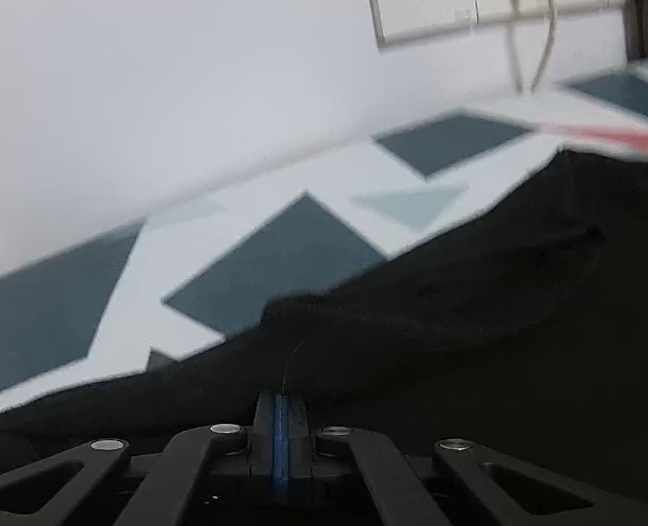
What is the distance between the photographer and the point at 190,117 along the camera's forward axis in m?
0.29

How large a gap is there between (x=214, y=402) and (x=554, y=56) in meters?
0.37

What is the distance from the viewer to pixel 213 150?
30.5 cm

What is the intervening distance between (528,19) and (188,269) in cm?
30.3

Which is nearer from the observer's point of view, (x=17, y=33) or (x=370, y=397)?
(x=370, y=397)

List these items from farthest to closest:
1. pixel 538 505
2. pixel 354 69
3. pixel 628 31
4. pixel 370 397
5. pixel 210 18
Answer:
pixel 628 31, pixel 354 69, pixel 210 18, pixel 370 397, pixel 538 505

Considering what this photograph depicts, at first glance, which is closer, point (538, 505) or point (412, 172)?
point (538, 505)

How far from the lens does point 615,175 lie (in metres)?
0.22

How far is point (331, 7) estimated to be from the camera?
29.6cm

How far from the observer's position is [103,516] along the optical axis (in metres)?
0.07

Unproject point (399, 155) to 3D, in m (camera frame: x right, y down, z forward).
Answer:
(0.044, -0.061, 0.306)

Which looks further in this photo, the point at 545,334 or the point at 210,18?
the point at 210,18

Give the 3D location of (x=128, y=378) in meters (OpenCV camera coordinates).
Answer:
(-0.060, 0.036, 0.157)

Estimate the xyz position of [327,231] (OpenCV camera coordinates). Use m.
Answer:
(0.002, -0.014, 0.250)

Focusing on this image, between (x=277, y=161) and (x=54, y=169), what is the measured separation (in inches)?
5.19

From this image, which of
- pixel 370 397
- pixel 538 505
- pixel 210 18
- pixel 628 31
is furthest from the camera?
pixel 628 31

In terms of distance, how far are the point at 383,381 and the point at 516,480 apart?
8.2 cm

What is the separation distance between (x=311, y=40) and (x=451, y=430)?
0.24m

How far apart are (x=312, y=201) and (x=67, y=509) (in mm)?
226

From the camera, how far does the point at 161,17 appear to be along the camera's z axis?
25.9 cm

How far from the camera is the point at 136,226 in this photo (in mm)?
285

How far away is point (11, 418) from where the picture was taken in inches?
5.53

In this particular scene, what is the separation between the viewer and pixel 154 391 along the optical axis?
15.2cm
